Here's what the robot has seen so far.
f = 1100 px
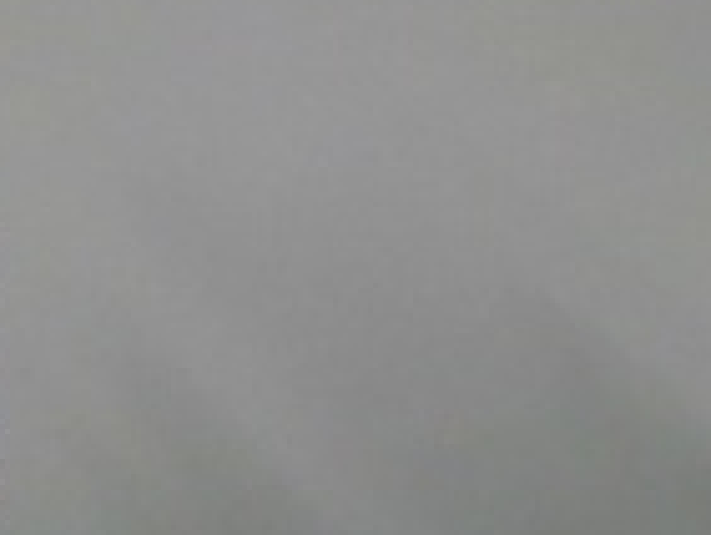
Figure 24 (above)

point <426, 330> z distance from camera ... 7.6 in
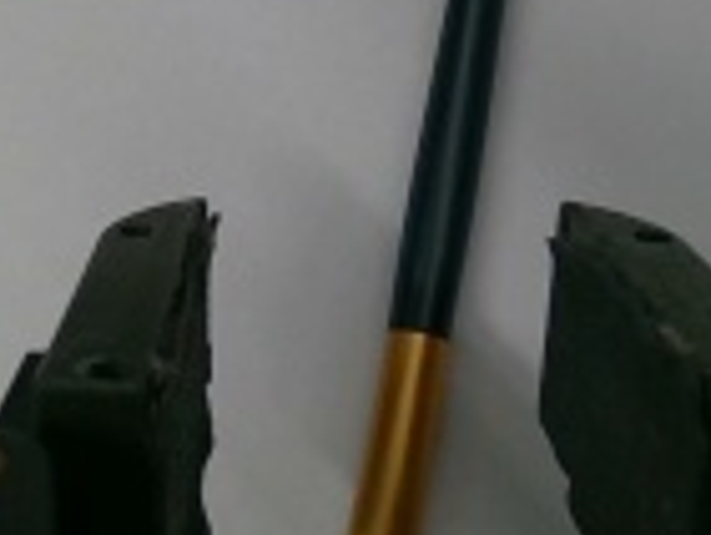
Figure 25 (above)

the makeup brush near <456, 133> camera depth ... 5.3 in
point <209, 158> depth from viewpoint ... 5.5 in
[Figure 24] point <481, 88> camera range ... 9.2 in
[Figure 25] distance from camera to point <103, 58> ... 5.6 in
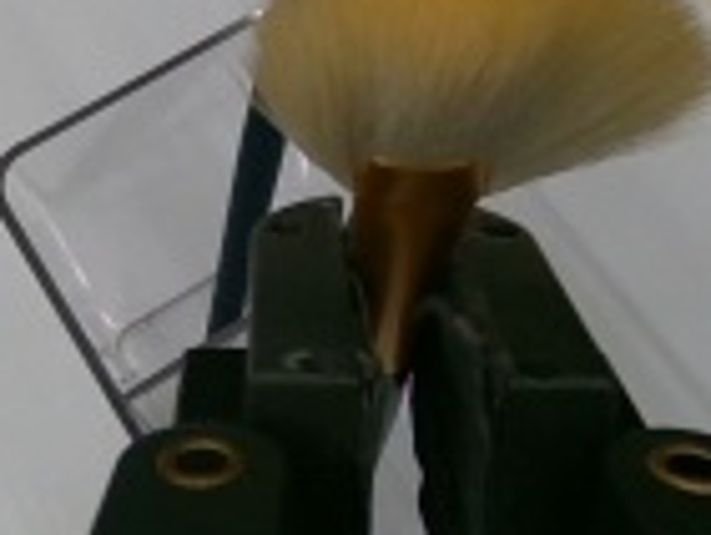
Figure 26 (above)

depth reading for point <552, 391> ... 3.1 in
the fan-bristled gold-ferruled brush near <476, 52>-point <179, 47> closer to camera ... The fan-bristled gold-ferruled brush near <476, 52>
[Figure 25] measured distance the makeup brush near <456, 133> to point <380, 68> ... 0.5 in
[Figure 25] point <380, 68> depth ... 5.5 in
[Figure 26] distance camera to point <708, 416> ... 10.5 in
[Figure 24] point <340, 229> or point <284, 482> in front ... Point <284, 482>
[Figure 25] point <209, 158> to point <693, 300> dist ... 2.9 in
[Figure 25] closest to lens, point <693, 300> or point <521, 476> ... Point <693, 300>
